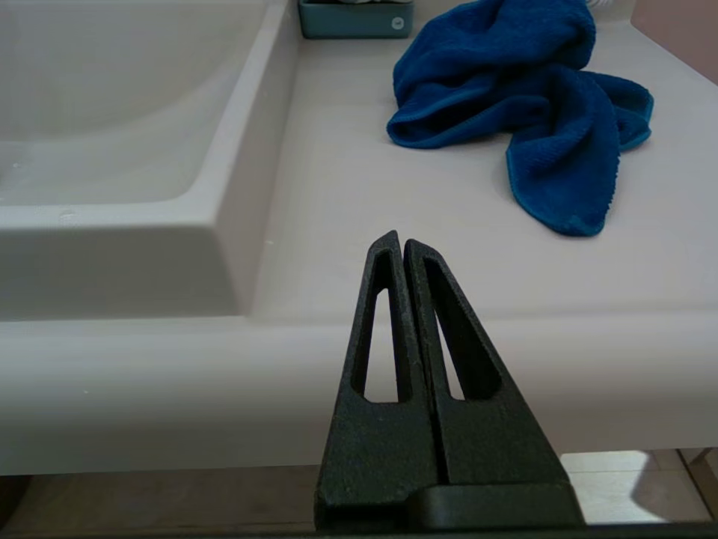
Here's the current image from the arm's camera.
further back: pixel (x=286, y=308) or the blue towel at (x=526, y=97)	The blue towel at (x=526, y=97)
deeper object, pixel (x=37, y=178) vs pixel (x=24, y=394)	Pixel (x=37, y=178)
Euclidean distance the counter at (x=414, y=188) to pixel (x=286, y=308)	12.5cm
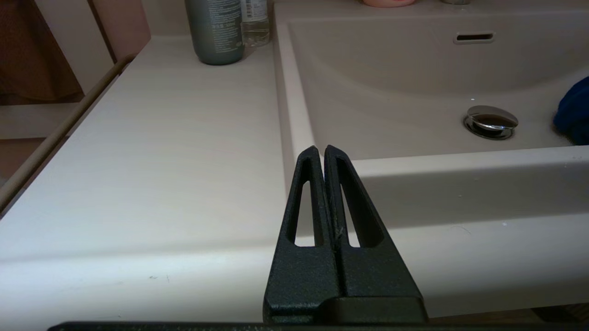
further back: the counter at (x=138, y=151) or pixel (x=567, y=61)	Pixel (x=567, y=61)
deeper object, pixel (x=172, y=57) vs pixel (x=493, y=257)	Pixel (x=172, y=57)
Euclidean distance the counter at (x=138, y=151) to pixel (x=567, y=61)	65.0cm
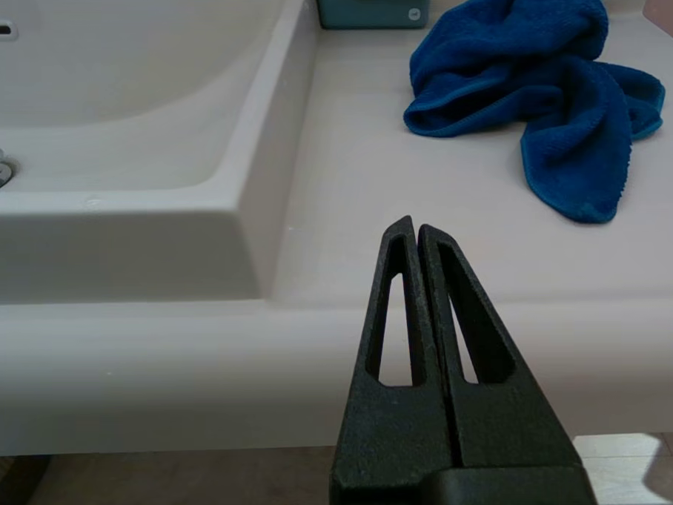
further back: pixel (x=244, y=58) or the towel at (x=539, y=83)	Pixel (x=244, y=58)
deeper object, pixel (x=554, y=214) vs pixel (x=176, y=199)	Pixel (x=554, y=214)
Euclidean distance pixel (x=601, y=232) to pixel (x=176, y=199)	22.3cm
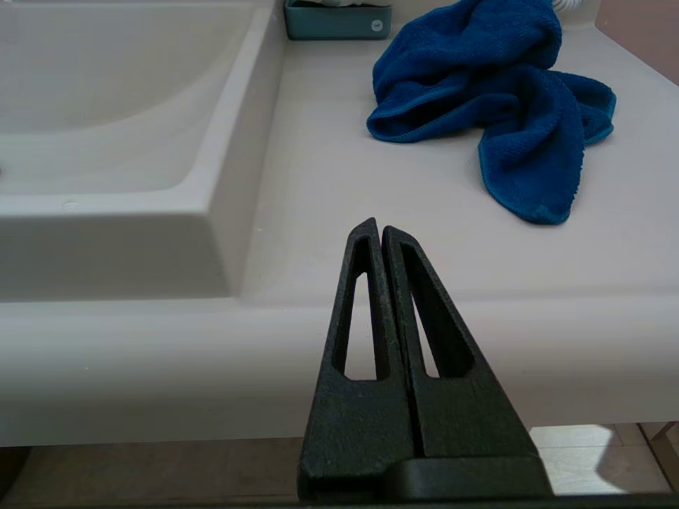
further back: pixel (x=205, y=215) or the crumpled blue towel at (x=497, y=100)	The crumpled blue towel at (x=497, y=100)
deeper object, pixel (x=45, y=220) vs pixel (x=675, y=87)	Pixel (x=675, y=87)
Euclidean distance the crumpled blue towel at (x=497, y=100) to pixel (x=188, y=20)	30.2cm
